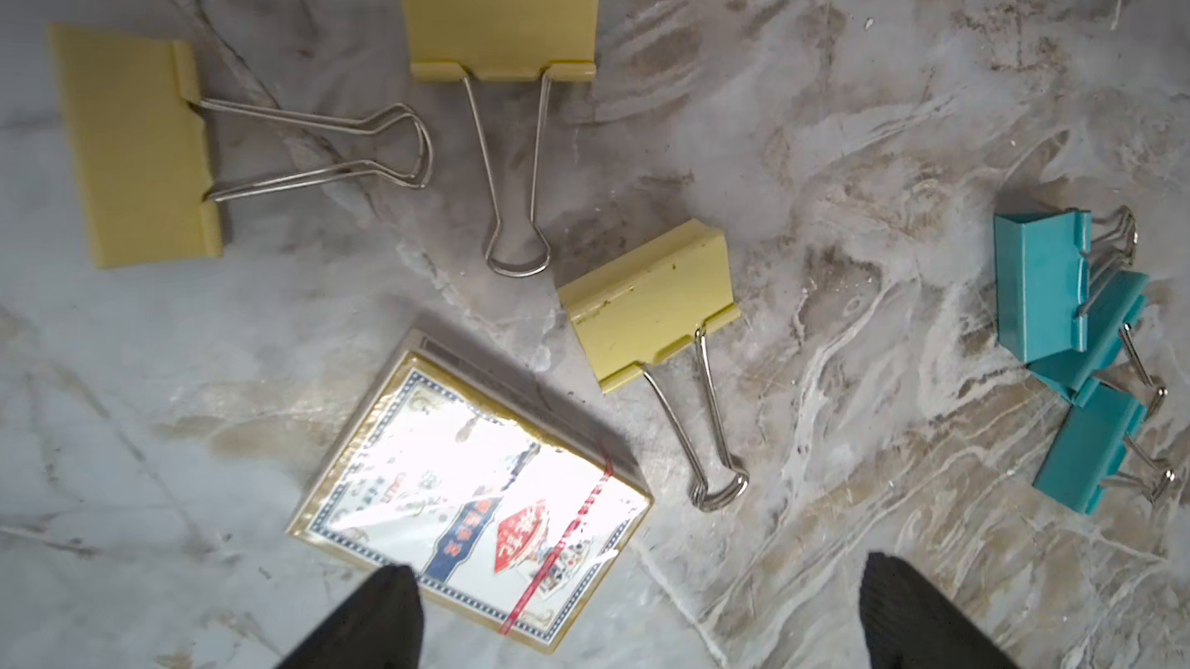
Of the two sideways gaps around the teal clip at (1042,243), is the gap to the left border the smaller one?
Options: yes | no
no
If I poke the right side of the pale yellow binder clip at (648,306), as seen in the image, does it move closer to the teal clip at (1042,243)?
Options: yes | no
no
